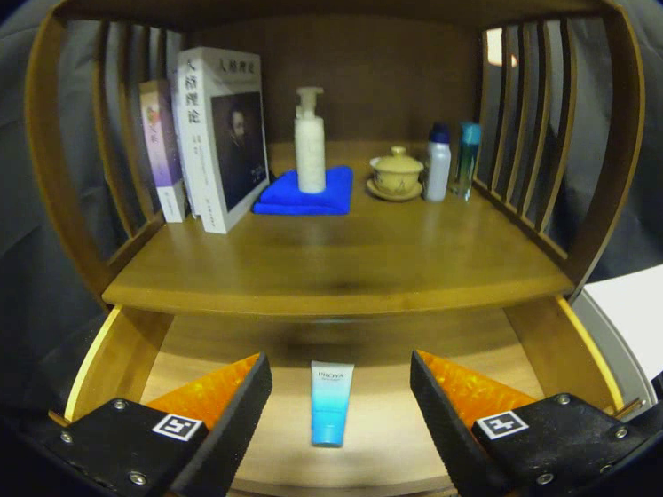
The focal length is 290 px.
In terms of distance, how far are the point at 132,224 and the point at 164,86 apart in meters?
0.212

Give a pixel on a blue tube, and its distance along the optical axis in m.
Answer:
[330, 403], 0.267 m

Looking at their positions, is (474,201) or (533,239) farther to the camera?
(474,201)

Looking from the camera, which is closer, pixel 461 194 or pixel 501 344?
pixel 501 344

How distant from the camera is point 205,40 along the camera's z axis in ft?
1.139

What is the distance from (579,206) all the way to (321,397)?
109.1 cm

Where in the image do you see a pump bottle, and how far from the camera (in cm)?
(310, 142), 38.7 cm

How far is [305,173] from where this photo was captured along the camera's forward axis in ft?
1.369

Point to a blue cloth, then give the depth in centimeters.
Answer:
[303,201], 39.9 centimeters

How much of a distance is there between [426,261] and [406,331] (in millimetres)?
116

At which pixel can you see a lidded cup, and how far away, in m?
(397,173), 0.392 m

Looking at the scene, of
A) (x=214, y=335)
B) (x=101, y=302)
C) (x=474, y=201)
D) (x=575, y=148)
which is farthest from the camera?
(x=575, y=148)

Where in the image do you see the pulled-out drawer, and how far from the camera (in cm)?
[117, 352], 23.8 cm

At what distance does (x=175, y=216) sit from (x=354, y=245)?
0.881 feet

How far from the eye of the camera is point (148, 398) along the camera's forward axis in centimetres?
26.0

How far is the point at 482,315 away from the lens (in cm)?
35.9

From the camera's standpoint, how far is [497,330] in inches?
13.16

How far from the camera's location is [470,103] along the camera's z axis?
1.408 ft

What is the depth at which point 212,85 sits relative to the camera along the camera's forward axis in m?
0.258

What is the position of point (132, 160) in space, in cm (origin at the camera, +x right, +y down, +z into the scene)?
(-25.7, -12.5, 29.3)

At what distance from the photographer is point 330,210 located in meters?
0.395

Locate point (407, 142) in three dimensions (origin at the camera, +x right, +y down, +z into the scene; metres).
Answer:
(0.140, -0.223, 0.489)

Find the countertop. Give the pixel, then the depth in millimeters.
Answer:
[339,264], 306 millimeters
